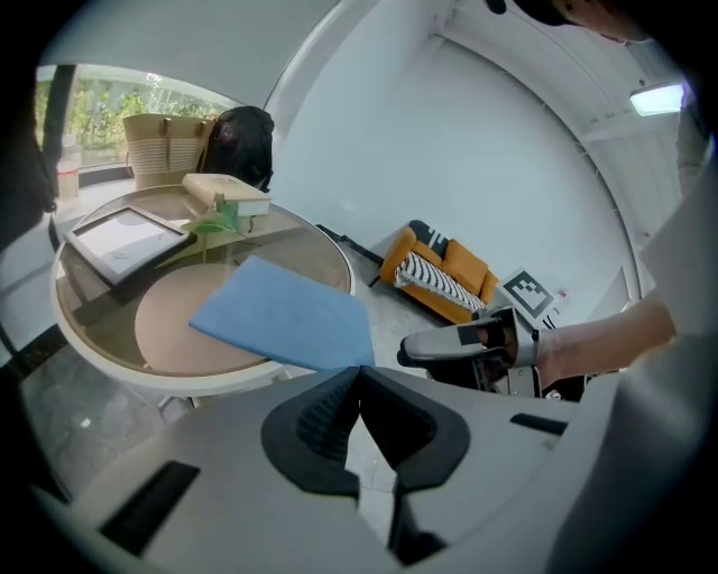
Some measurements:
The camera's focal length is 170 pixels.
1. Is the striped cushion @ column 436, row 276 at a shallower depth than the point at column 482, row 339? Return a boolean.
False
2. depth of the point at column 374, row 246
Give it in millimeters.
About 1936 mm.
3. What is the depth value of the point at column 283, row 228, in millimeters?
About 449 mm.
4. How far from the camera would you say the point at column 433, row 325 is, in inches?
About 58.2 in.
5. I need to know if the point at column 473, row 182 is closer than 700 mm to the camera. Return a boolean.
False
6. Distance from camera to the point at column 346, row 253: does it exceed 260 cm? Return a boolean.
False
